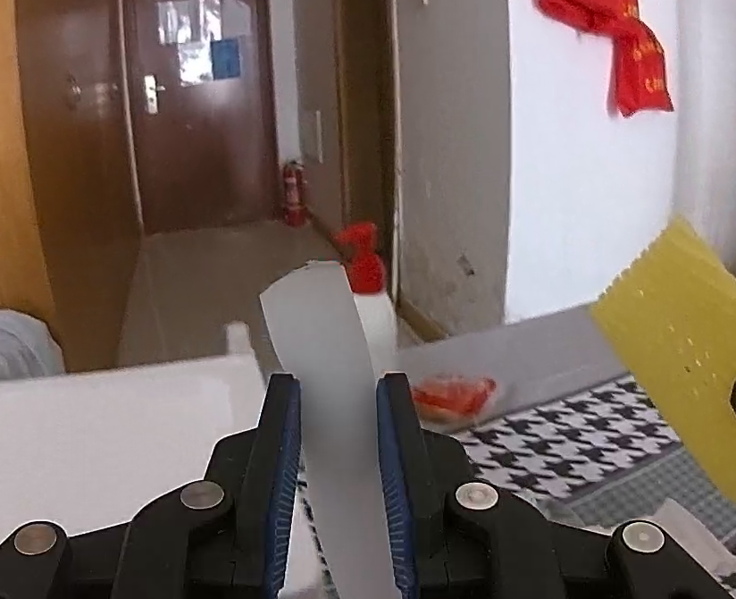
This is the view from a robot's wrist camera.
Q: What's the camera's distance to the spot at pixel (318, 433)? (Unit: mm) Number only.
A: 124
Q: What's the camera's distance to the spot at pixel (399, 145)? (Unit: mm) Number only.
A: 2174
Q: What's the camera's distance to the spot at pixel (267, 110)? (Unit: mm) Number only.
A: 3684
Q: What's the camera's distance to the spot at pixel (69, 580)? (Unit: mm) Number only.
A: 62
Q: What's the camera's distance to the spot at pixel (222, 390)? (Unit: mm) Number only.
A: 289
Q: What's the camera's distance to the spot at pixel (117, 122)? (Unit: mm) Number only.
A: 2918
